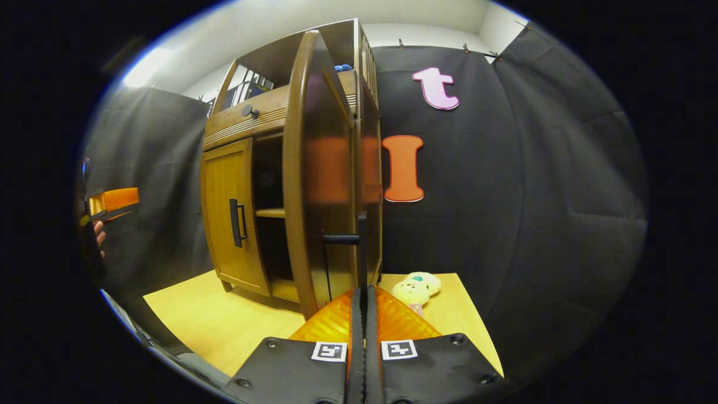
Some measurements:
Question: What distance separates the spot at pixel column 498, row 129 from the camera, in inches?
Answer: About 25.6 in

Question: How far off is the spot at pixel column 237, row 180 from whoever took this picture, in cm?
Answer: About 45.7 cm

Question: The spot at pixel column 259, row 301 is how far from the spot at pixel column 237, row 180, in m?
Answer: About 0.485 m

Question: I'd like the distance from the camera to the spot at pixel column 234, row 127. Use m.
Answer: About 0.448 m

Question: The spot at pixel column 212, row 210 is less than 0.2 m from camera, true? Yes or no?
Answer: No

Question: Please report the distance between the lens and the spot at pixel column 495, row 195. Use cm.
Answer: About 67.8 cm

